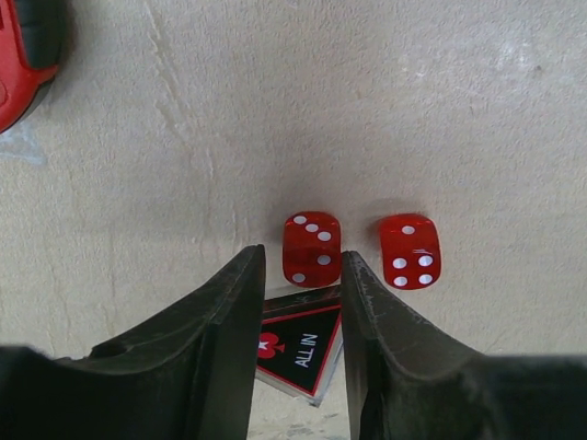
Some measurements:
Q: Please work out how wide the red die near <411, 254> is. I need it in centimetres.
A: 1.8 cm
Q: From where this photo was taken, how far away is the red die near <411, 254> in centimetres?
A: 14.5 cm
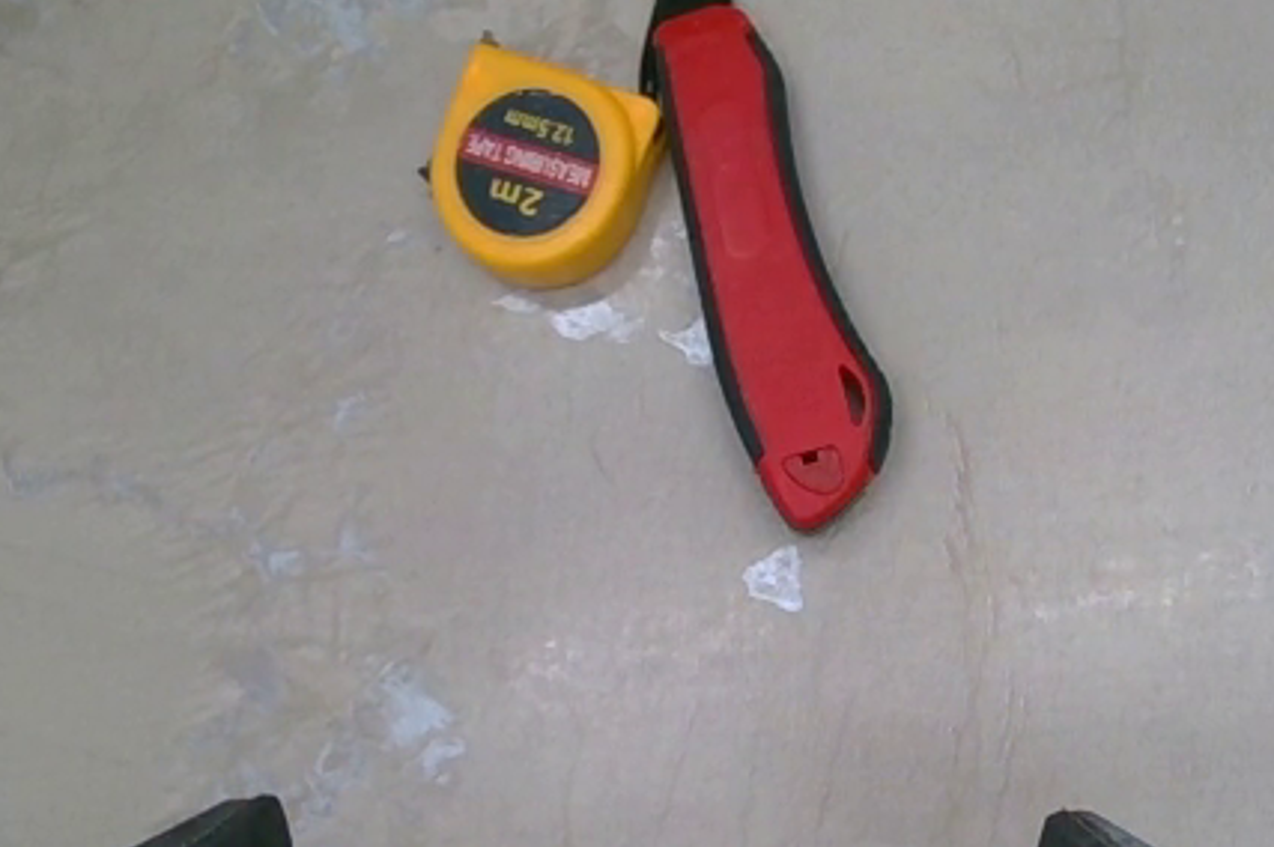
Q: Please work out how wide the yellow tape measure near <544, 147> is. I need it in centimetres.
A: 5.8 cm
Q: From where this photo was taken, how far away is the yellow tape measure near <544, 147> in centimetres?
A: 34.1 cm
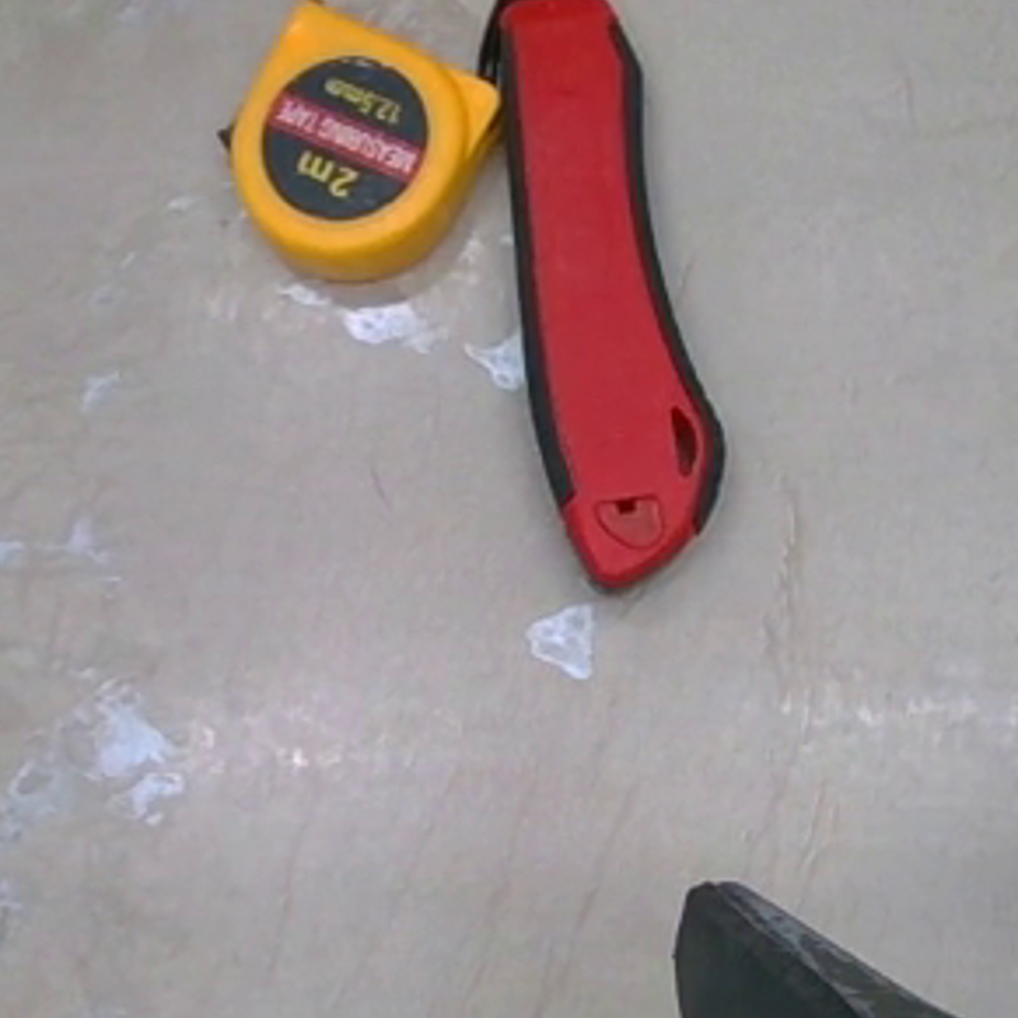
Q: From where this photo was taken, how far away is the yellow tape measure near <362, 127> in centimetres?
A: 35.6 cm
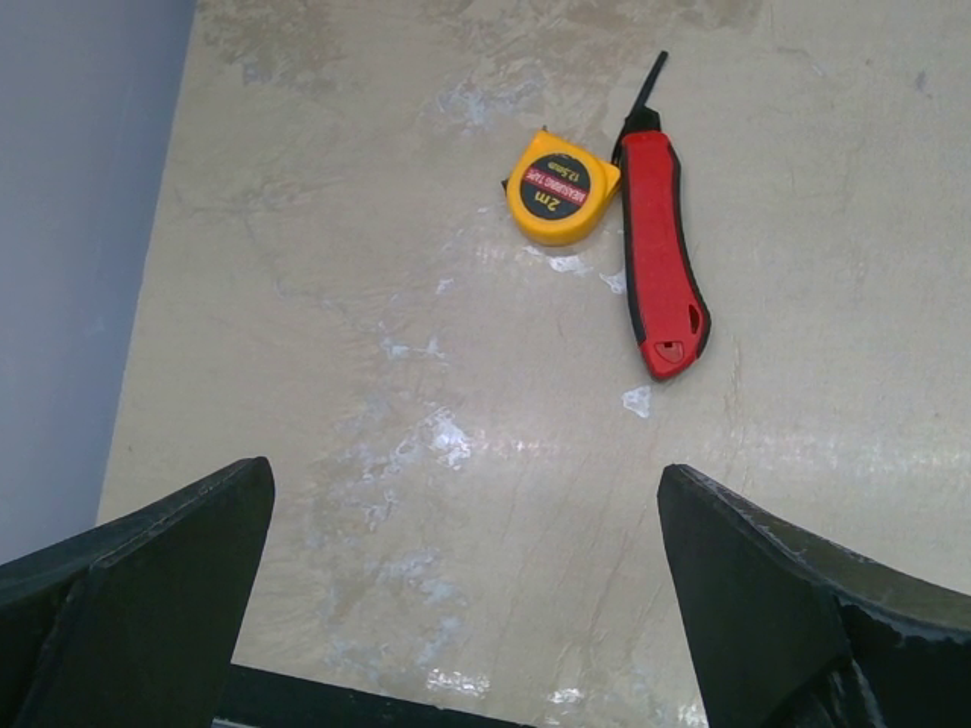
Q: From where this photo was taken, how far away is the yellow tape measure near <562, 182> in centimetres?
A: 37.0 cm
